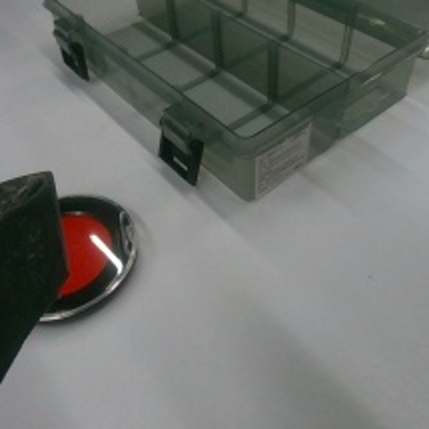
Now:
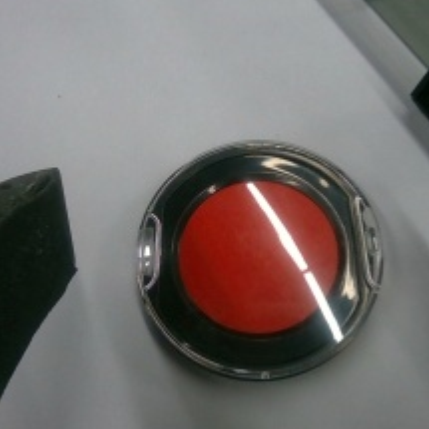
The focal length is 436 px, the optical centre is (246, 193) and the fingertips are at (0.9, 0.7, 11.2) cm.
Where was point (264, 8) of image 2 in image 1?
[76, 125]
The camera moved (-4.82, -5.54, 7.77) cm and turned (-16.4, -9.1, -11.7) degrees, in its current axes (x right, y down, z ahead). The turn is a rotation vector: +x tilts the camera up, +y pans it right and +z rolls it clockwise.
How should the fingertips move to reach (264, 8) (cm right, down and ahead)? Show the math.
In image 1: (76, 125)
Lens distortion: small
Without the rotation = (76, 125) rotated by (16.4, 9.1, 11.7) degrees = (170, -35)
Shift in x = 170 − 264 = -94 px
Pixels from centre = 170 − 246 = -76 px
Depth = (focal length × move right − pixels from centre × move ahead) ÷ shift = (436 × (-4.82) − (-76) × 7.77) ÷ (-94) = (-2101.52 − (-590.52)) ÷ (-94) = -1511 ÷ (-94) = 16.1 cm
Right of the camera = (x − centre x) × depth ÷ focal length = (264 − 246) × 16.1 ÷ 436 = 0.7 cm
Down from the camera = (y − centre y) × depth ÷ focal length = (8 − 193) × 16.1 ÷ 436 = -6.8 cm
Offset = (right, down, depth) − fingertips = (0.7, -6.8, 16.1) − (0.9, 0.7, 11.2) = (-0.2, -7.5, 4.9) cm
Between the fingers? no
